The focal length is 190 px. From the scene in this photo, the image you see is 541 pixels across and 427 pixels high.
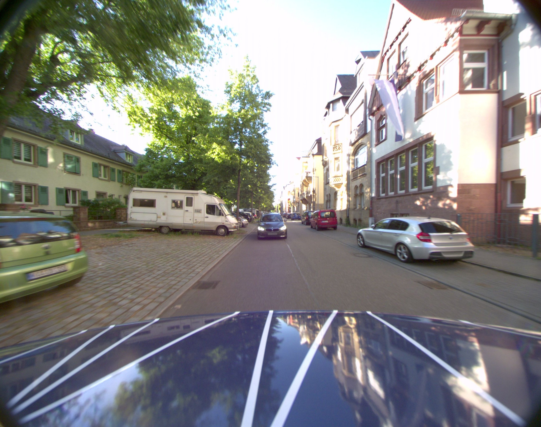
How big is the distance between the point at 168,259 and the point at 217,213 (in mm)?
6162

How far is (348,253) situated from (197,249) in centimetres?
648

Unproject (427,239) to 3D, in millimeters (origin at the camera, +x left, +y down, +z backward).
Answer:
(-4369, 674, -5318)

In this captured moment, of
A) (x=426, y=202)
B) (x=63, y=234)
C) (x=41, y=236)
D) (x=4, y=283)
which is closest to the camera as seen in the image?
(x=4, y=283)

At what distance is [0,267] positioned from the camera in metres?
2.58

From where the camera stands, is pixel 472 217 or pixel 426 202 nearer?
pixel 472 217

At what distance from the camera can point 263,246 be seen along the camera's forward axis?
953 centimetres

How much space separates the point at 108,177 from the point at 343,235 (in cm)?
2275

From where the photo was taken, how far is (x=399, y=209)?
37.6 feet

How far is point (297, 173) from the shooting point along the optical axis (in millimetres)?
50170

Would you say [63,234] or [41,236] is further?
[63,234]

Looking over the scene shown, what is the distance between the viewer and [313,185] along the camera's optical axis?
1347 inches

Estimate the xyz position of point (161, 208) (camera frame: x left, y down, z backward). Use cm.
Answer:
(688, -43, -1189)

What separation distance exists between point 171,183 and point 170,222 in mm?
7443

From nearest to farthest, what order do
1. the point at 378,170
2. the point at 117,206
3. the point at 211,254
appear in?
the point at 211,254 → the point at 378,170 → the point at 117,206

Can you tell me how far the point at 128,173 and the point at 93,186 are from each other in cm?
479

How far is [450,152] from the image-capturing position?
817 centimetres

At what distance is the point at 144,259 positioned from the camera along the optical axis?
6478mm

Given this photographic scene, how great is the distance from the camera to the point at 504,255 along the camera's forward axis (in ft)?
20.7

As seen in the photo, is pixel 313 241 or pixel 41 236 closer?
pixel 41 236

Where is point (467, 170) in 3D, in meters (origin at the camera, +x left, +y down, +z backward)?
(-8.08, -1.85, -7.86)

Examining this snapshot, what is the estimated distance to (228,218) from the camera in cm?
1225

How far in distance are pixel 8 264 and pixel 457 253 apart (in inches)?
353
